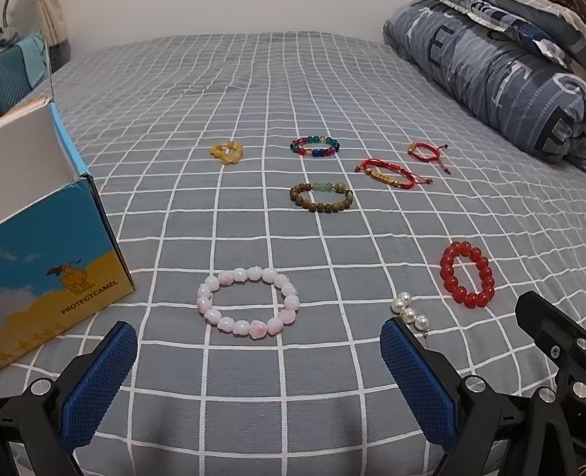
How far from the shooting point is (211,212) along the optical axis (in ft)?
0.955

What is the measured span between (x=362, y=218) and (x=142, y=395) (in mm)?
252

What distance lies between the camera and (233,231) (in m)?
0.274

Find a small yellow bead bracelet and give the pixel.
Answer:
[228,152]

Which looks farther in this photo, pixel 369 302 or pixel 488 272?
pixel 488 272

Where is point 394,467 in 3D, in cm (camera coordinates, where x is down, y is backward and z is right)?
(14.1, -13.9, 6.9)

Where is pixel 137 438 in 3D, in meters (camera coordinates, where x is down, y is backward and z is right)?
(0.126, -0.137, -0.093)

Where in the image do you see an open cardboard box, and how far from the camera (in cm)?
(17,264), 12.6 cm

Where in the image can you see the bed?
(261, 83)

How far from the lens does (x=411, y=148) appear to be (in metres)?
0.436

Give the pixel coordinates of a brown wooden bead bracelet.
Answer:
(322,198)

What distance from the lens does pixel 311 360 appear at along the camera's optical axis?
188 mm

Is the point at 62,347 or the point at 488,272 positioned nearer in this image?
the point at 62,347

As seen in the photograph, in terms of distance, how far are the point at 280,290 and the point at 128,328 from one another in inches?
5.78

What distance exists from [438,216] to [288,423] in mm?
273

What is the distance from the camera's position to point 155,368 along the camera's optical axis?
6.75 inches

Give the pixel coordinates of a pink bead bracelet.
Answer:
(249, 301)

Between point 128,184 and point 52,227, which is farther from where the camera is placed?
point 128,184

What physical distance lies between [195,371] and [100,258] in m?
0.103

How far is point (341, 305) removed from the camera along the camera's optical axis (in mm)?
225

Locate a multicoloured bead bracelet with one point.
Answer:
[315, 147]

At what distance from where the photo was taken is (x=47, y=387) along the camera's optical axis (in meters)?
0.053

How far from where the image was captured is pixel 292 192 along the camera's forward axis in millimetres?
311
